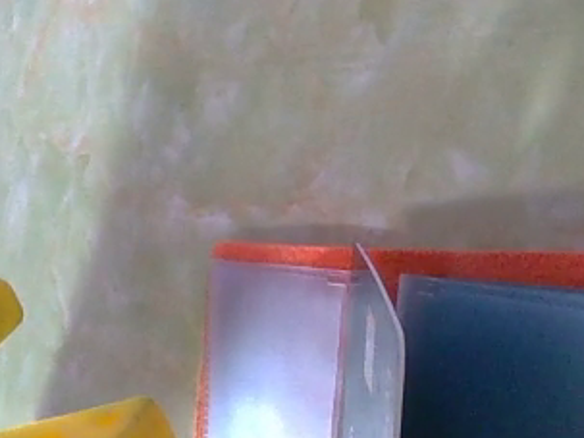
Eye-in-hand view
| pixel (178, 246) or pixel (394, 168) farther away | pixel (178, 246) |
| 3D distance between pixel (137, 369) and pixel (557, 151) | 15.1 centimetres |
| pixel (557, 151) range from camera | 11.3 centimetres |
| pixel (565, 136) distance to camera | 11.2 centimetres |
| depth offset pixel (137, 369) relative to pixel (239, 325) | 4.6 centimetres |
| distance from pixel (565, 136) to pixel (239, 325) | 9.3 centimetres |
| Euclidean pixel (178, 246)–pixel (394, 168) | 8.7 centimetres |
